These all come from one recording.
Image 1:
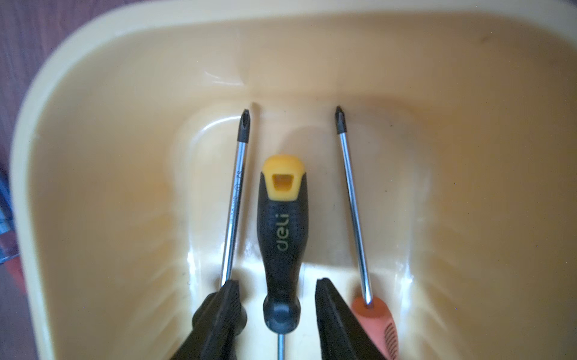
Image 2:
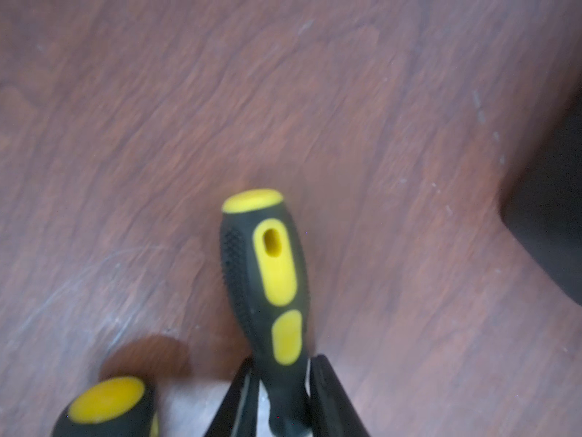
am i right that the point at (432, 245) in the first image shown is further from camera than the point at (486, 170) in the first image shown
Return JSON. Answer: {"answer": true}
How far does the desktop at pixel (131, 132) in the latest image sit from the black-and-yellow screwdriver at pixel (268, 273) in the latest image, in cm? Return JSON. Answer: {"answer_cm": 6.1}
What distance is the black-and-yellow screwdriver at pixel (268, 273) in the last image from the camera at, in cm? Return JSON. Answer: {"answer_cm": 6.8}
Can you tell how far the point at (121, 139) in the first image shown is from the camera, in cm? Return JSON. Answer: {"answer_cm": 7.8}
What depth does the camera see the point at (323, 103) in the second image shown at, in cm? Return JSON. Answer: {"answer_cm": 9.0}
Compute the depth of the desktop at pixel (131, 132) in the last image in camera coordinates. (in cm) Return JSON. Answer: {"answer_cm": 7.8}
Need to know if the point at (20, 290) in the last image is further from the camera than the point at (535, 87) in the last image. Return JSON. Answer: {"answer": false}
